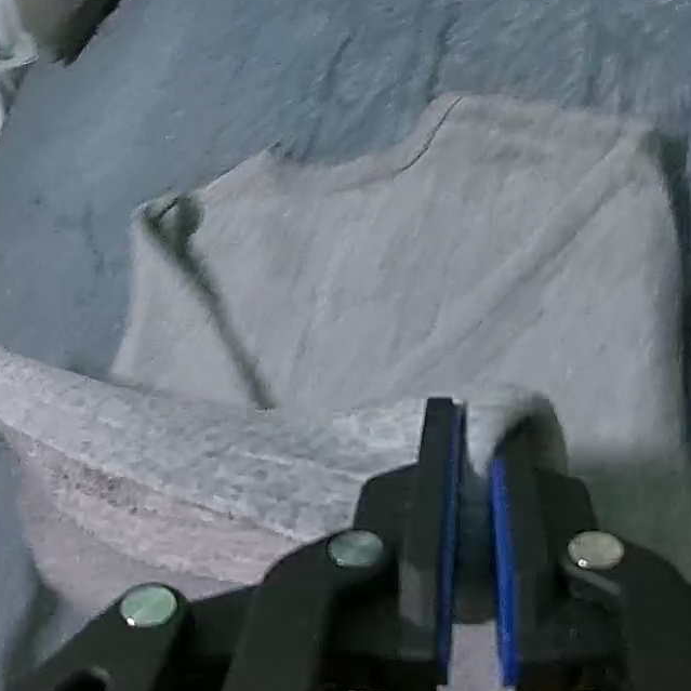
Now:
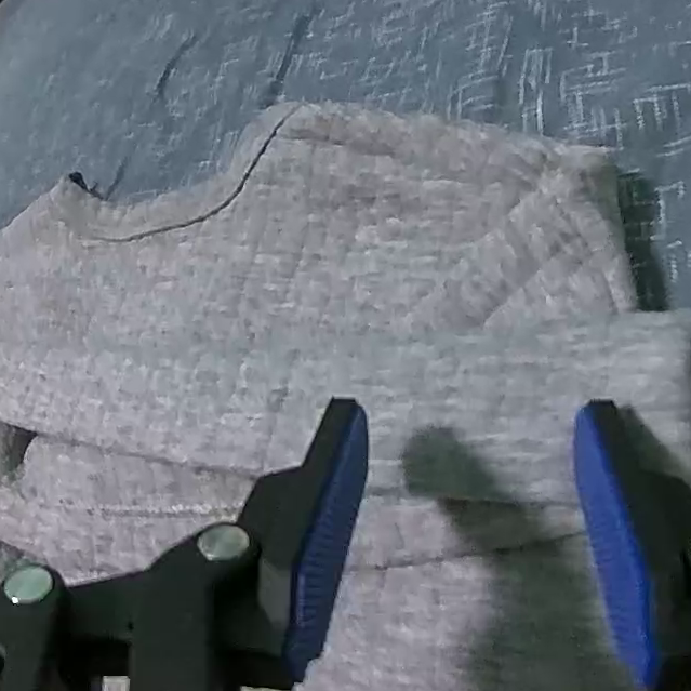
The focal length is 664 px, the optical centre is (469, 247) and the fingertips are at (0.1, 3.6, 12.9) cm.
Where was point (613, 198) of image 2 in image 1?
[659, 154]
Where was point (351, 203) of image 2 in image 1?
[503, 159]
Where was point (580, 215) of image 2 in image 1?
[639, 164]
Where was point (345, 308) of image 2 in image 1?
[503, 225]
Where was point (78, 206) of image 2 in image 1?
[283, 166]
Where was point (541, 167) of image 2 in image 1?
[618, 134]
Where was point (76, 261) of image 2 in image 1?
[287, 207]
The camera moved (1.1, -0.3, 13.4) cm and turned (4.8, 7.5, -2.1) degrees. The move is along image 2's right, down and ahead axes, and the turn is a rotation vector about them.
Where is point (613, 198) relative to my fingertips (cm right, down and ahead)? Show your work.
In image 1: (659, 154)
Lens distortion: too large to triangulate
Estimated depth: about 15.9 cm
Right of the camera = (x - centre x) * depth / focal length = (613 - 469) * 15.9 / 664 = 3.4 cm
Down from the camera = (y - centre y) * depth / focal length = (198 - 247) * 15.9 / 664 = -1.2 cm
Offset = (right, down, depth) - fingertips = (3.4, -1.2, 15.9) - (0.1, 3.6, 12.9) = (3.3, -4.8, 3.0) cm
Would the fingertips close on that exact spot? no
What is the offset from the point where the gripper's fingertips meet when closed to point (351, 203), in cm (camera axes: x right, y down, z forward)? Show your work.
In image 1: (503, 159)
Lens distortion: small
Without the rotation = (503, 159) rotated by (-4.8, -7.5, 2.1) degrees = (418, 215)
Disparity in x = 418 - 351 = 67 px
Pixels from centre = 418 - 469 = -51 px
Depth = (focal length * move right - pixels from centre * move ahead) / disparity = (664 * 1.1 - (-51) * 13.4) / 67 = (730.4 - (-683.4)) / 67 = 1413.8 / 67 = 21.1 cm
Right of the camera = (x - centre x) * depth / focal length = (351 - 469) * 21.1 / 664 = -3.7 cm
Down from the camera = (y - centre y) * depth / focal length = (203 - 247) * 21.1 / 664 = -1.4 cm
Offset = (right, down, depth) - fingertips = (-3.7, -1.4, 21.1) - (0.1, 3.6, 12.9) = (-3.8, -5.0, 8.2) cm
Would the fingertips close on that exact spot? no
